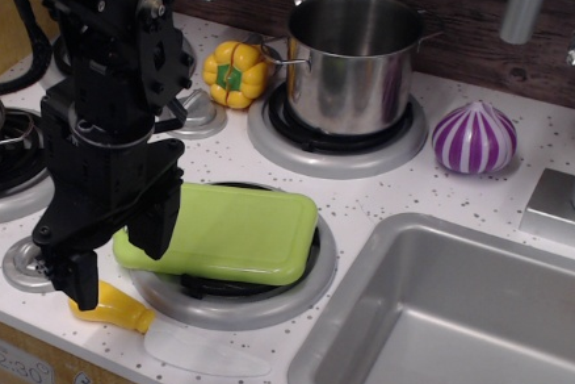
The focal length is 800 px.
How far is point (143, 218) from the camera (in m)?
0.451
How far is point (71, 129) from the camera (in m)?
0.364
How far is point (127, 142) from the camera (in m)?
0.358
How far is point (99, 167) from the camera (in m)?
0.374
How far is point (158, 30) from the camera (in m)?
0.321
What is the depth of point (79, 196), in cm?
39.7
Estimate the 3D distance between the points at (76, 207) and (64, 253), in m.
0.023
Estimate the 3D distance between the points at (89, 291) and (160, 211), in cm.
6.0
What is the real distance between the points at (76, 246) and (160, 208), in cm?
6.0
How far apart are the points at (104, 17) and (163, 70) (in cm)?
5.7
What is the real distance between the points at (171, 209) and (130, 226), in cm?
3.9
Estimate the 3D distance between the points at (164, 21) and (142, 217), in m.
0.146
